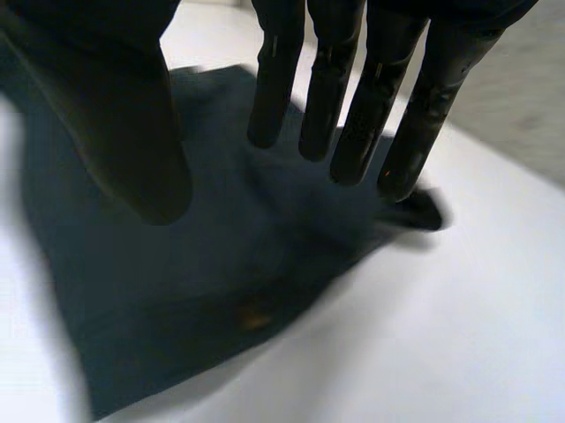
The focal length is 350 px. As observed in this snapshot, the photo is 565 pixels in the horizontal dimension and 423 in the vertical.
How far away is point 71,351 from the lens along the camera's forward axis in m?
0.20

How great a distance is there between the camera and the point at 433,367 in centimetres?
24.8

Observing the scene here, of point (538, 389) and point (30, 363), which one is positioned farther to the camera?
point (538, 389)

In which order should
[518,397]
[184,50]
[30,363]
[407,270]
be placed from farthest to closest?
[184,50]
[407,270]
[518,397]
[30,363]

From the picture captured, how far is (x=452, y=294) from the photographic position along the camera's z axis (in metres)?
0.31

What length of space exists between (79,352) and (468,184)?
0.51 m

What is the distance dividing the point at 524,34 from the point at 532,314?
49.5 centimetres

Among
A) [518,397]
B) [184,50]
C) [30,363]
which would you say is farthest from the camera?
[184,50]

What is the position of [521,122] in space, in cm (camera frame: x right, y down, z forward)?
(43.2, -15.5, 61.5)

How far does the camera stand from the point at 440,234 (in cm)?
37.5

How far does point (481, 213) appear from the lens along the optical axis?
446 millimetres

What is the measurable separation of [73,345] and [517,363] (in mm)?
320

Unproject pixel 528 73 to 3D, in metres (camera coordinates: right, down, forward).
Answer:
(0.425, -0.231, 0.587)

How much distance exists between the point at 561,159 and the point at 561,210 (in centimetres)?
11.3

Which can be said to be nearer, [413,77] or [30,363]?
[30,363]

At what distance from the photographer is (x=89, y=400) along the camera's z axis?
0.18 meters

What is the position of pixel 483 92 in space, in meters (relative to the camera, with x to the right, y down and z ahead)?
(0.379, -0.217, 0.640)

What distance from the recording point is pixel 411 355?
25.1 cm

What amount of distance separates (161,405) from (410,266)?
23.6 centimetres

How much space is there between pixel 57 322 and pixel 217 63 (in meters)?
0.50

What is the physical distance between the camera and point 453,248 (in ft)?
1.19

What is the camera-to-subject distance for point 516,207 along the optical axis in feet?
1.63

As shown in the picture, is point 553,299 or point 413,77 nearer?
point 553,299
